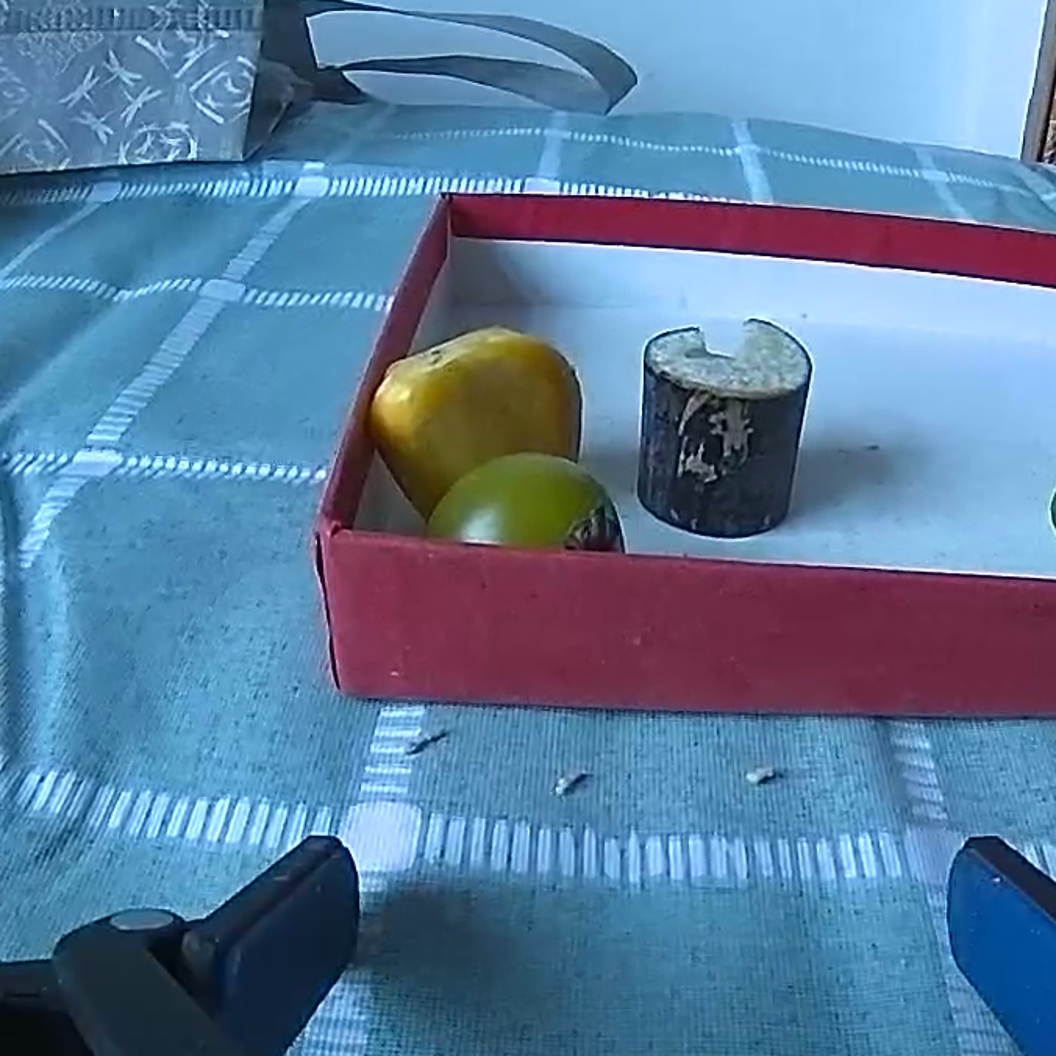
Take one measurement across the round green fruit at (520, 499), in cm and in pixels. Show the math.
Real size ≈ 2.9 cm
Endpoints: (442, 496), (612, 503)
Apparent size = √((612 − 442)² + (503 − 496)²) = 170 px
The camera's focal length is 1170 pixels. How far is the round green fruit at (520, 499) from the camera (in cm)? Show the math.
Distance from the camera = focal length × real size / apparent size = 1170 × 2.9 / 170 = 20.0 cm
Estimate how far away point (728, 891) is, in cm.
17.3
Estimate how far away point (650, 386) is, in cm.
23.6
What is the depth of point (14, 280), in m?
0.34
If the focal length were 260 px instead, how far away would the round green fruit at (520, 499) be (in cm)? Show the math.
Distance from the camera = focal length × real size / apparent size = 260 × 2.9 / 170 = 4.4 cm
